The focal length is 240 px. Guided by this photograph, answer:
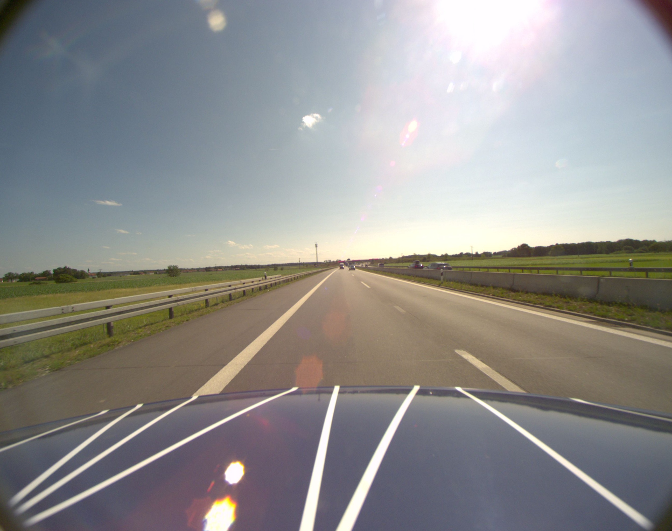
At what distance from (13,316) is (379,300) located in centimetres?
4305

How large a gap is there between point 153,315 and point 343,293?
8.68 meters

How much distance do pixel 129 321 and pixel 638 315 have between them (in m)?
13.0

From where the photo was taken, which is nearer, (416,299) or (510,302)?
(510,302)

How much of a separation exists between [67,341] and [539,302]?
44.6ft

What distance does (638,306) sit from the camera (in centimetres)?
626

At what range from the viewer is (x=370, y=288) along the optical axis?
16.3 meters

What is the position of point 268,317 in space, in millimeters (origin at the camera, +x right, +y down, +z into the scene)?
(-2304, 1645, 7929)

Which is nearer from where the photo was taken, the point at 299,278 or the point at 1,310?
the point at 299,278

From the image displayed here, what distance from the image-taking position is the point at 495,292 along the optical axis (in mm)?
11305

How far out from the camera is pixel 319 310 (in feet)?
28.4

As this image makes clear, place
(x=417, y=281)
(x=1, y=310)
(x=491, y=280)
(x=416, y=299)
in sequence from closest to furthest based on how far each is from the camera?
1. (x=416, y=299)
2. (x=491, y=280)
3. (x=417, y=281)
4. (x=1, y=310)

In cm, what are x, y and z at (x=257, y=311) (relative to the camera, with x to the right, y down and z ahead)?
(-303, 163, 898)

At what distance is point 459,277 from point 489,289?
3882 millimetres

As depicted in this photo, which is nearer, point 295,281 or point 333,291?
point 333,291

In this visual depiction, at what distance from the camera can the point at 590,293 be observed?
7.54 meters

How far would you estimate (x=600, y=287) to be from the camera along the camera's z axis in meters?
7.27

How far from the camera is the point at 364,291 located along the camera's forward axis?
1468cm

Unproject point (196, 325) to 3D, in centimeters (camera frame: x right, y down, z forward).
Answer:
(-417, 171, 702)

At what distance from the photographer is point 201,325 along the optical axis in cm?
707

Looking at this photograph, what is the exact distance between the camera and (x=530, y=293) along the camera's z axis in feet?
32.0

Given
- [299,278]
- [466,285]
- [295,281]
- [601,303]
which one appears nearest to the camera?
[601,303]

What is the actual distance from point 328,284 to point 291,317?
13304 millimetres
